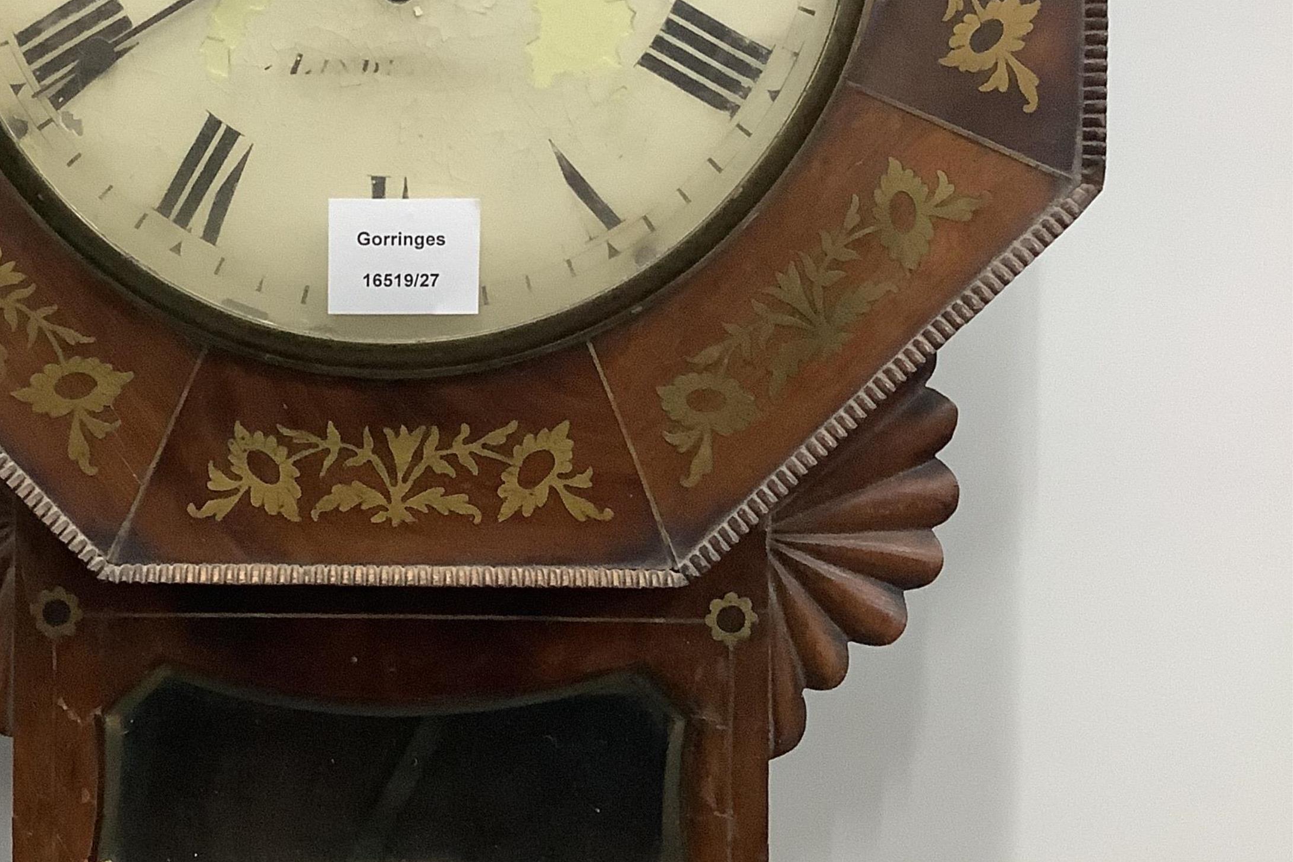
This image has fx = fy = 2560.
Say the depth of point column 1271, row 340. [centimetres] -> 102.9 cm
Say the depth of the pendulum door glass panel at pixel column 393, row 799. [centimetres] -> 88.9 cm
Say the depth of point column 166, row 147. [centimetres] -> 85.4 cm
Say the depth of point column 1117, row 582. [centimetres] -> 103.0 cm
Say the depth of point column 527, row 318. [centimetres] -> 85.2 cm
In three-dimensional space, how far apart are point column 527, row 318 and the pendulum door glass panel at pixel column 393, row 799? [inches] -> 7.0 in
